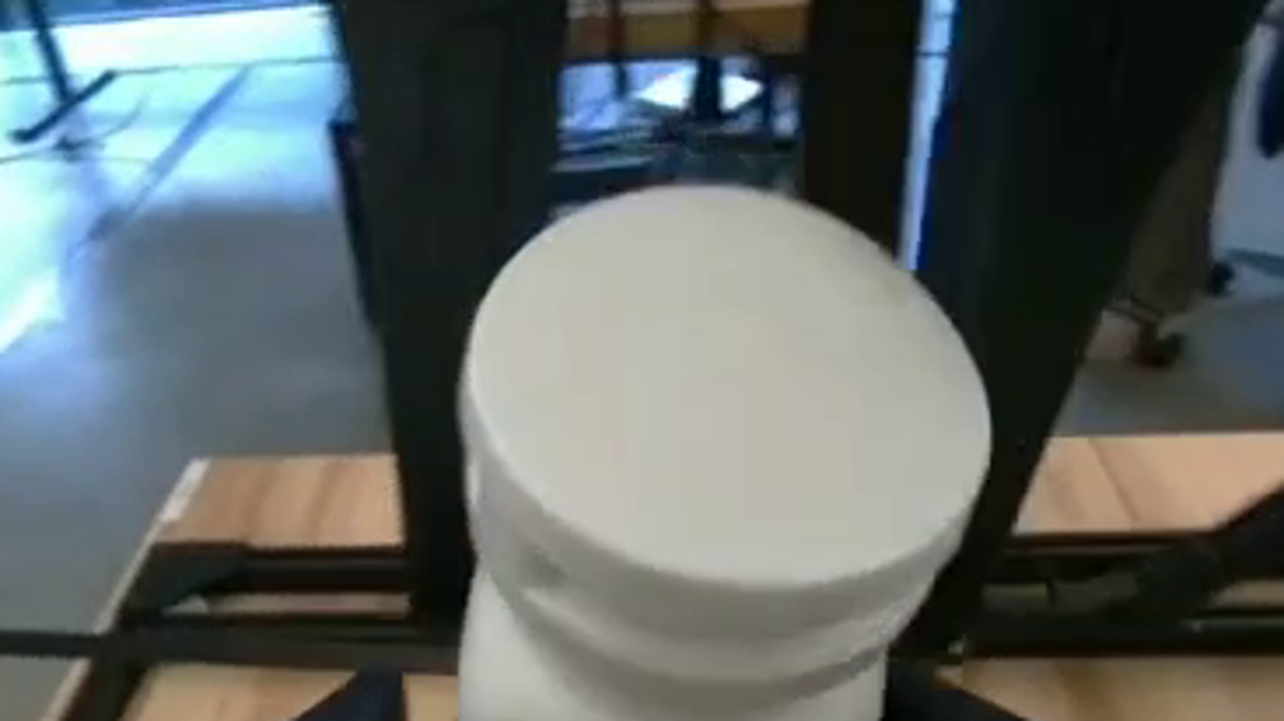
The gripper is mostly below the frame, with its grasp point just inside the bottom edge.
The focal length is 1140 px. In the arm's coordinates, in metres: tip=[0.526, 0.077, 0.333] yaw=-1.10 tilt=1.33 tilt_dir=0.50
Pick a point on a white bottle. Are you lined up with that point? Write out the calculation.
White bottle: pixel (708, 593)
Spot straight below the gripper: (630, 716)
Offset right in the picture ≈ 0.005 m
Offset up in the picture ≈ -0.023 m (measured parallel to the ground, though from here the point appears above the landing spot)
Picture right, in the arm's axes = (cos(yaw), sin(yaw)) = (cos(-1.10), sin(-1.10)) = (0.454, -0.891)
Picture up, in the arm's axes = (-sin(yaw), cos(yaw)) = (0.891, 0.454)
Move = offset right × picture right + offset up × picture up = 0.005 × (0.454, -0.891) + (-0.023) × (0.891, 0.454) = (-0.018, -0.015) m
New position = tip + move = (0.526, 0.077) + (-0.018, -0.015) = (0.508, 0.062) m
Distance to move = √((-0.018)² + (-0.015)²) = 0.023 m
Lined up (within 0.02 m)? 0.023 ≥ 0.02, so no
